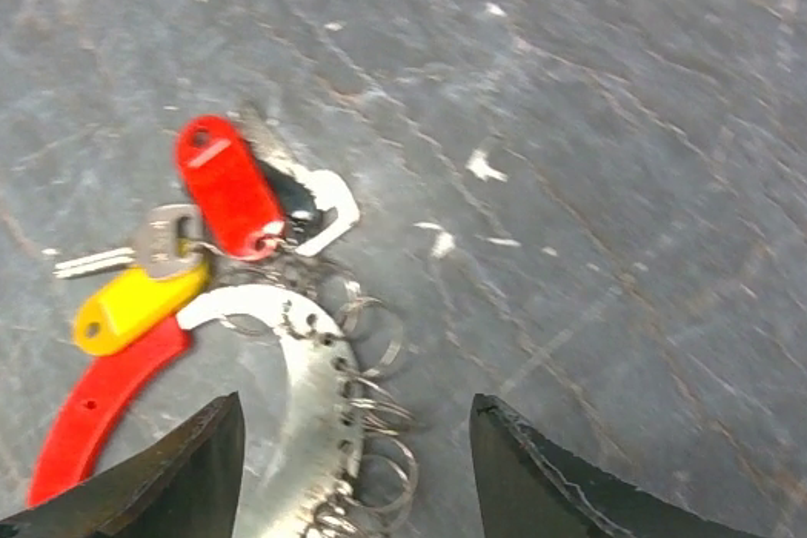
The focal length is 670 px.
- To drag the silver key at <172, 220> toward the middle of the image, which side of it do you hold, right or left?
- Right.
- If the frame stays fixed, which way must the picture move to put the silver key at <172, 220> in the centre, right or left?
- Right.
